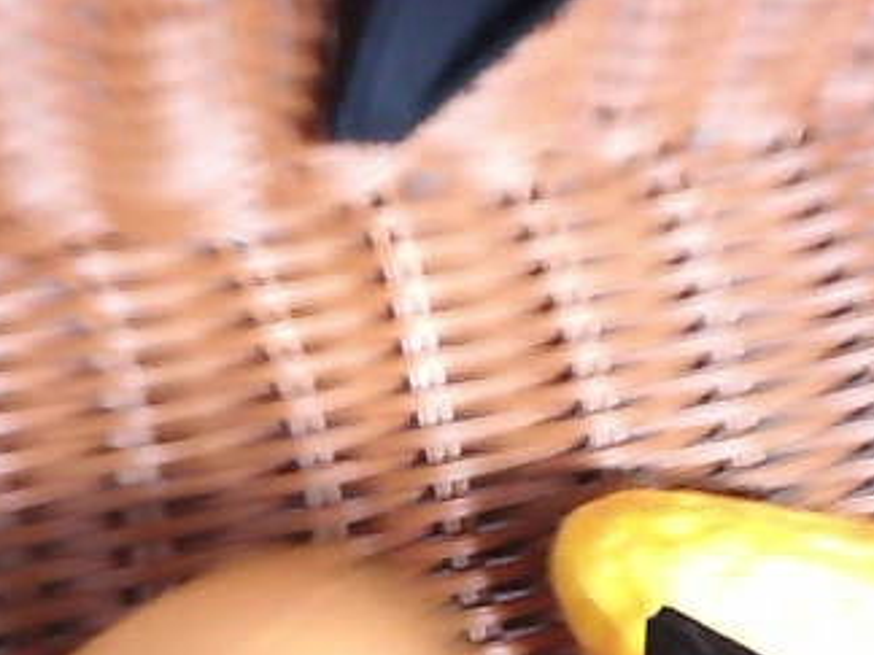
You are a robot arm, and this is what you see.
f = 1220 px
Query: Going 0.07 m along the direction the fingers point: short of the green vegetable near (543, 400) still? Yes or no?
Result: I don't see any green vegetable in this image.
